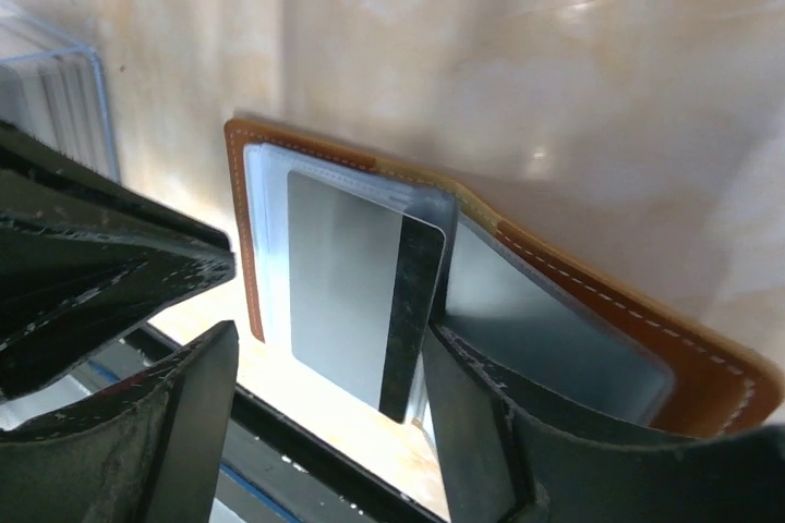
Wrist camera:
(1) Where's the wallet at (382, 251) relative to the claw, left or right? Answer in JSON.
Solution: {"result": "right"}
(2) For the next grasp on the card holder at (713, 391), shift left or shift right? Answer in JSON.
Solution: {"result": "right"}
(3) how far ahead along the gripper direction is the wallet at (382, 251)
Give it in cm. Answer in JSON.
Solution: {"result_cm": 1.6}
